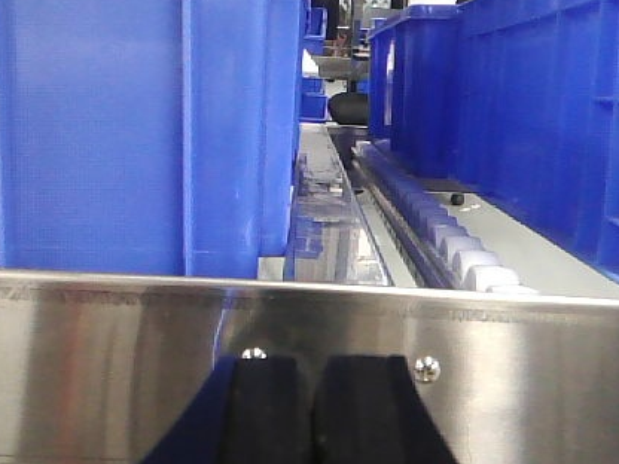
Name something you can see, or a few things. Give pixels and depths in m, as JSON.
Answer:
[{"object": "rail", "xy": [613, 390], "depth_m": 0.253}]

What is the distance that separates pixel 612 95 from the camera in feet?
1.114

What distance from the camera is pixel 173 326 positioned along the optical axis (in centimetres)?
24.4

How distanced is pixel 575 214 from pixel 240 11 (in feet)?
0.738

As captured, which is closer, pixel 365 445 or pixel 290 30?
pixel 365 445

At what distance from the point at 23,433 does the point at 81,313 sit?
0.148ft

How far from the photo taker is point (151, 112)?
0.253 m

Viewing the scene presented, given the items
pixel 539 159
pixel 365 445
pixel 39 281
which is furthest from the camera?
pixel 539 159

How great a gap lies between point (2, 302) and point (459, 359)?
0.150m

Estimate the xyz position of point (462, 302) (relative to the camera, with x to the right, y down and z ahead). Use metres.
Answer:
(0.050, 0.023, 0.241)

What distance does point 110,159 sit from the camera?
257 millimetres

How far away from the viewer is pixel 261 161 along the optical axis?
0.867 ft

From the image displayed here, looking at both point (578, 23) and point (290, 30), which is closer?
point (290, 30)

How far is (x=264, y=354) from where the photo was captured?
249 mm

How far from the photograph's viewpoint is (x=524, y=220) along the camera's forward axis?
1.644 feet

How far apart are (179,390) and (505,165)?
0.371 metres

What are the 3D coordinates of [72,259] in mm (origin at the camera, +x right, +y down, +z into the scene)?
(-85, 10, 264)

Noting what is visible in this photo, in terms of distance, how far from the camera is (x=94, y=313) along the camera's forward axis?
0.792 ft
